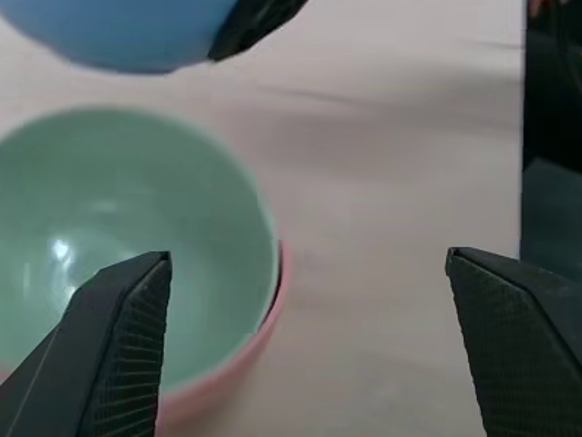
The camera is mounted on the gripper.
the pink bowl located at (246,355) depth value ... 24 cm
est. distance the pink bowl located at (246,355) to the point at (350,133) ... 20 cm
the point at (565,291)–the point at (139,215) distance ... 23 cm
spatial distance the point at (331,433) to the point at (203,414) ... 5 cm
